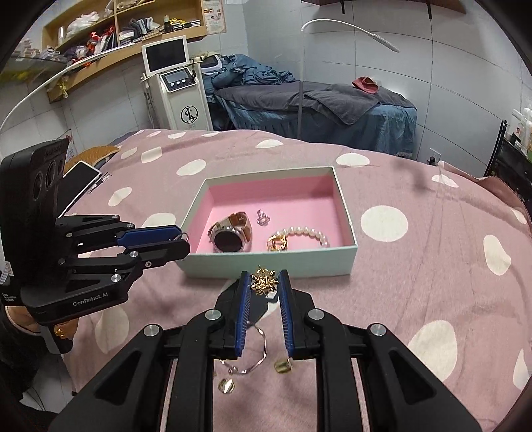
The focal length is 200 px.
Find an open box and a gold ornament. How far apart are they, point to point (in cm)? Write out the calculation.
Open box: at (266, 263), depth ≈ 19.8 cm
Gold ornament: at (263, 282), depth ≈ 12.7 cm
Difference across the image ≈ 0.2 cm
Depth difference = 19.8 - 12.7 = 7.1 cm
Distance = sqrt(difference across the image^2 + depth difference^2) = sqrt(0.2^2 + 7.1^2) = 7.1 cm
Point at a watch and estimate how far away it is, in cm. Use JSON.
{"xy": [229, 233], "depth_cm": 23.6}
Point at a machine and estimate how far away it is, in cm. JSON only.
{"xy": [180, 90], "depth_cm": 110.4}
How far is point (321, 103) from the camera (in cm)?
71.7
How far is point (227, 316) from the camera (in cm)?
7.6
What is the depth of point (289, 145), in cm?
44.3
